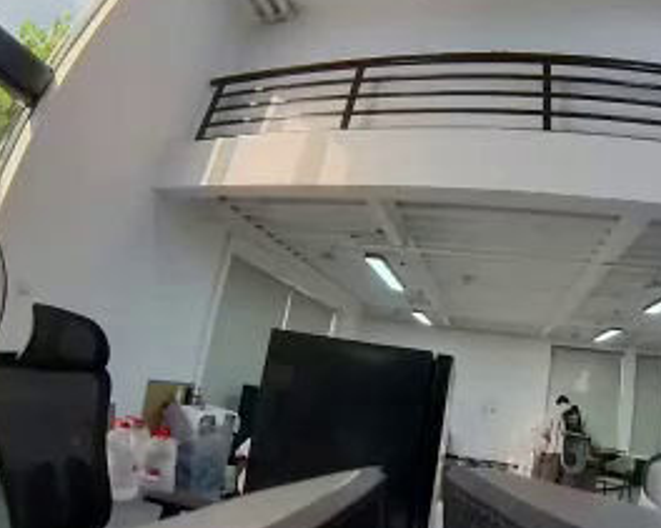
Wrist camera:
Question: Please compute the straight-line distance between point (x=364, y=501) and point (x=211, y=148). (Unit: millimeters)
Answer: approximately 3446 millimeters

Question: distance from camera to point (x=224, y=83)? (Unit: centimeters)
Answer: approximately 370.9 centimeters

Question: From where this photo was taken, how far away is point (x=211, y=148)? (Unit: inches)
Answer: approximately 126.2 inches

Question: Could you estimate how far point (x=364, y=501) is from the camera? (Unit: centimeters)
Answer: approximately 9.0 centimeters

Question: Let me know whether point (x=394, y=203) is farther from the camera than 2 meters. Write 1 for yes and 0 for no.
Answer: 1

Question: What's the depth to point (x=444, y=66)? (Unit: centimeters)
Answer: approximately 275.3 centimeters

